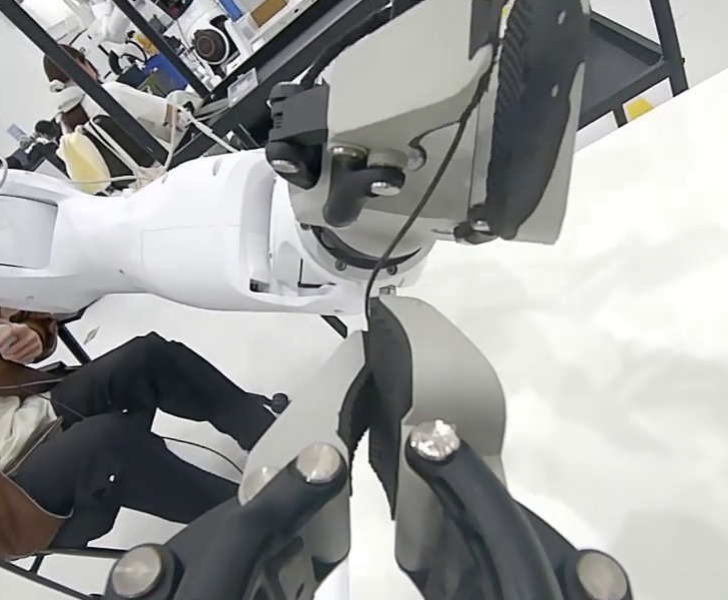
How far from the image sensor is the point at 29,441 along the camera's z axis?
0.98 metres

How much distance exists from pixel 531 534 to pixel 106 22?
2.53 meters

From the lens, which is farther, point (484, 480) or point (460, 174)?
point (460, 174)

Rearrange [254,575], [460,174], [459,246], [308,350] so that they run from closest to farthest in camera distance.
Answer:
[254,575]
[460,174]
[459,246]
[308,350]

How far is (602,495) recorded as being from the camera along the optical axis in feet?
0.81

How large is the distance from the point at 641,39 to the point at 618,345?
64.8 cm

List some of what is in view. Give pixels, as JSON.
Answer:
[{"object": "zip tie", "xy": [459, 121]}]

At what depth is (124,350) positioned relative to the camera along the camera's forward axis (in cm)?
105.5

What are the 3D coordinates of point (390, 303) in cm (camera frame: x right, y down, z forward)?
(0.6, 0.2, 10.9)

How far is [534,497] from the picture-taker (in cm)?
26.9

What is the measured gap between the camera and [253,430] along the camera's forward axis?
1.24 meters

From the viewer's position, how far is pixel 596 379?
28.8 cm

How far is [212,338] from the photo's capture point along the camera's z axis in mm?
1967

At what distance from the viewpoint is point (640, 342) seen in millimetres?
286

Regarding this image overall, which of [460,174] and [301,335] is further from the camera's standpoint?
[301,335]

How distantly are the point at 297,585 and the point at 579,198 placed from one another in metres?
0.39

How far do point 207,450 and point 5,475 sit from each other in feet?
1.86

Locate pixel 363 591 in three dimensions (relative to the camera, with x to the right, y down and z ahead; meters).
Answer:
(-0.001, 0.185, 0.298)
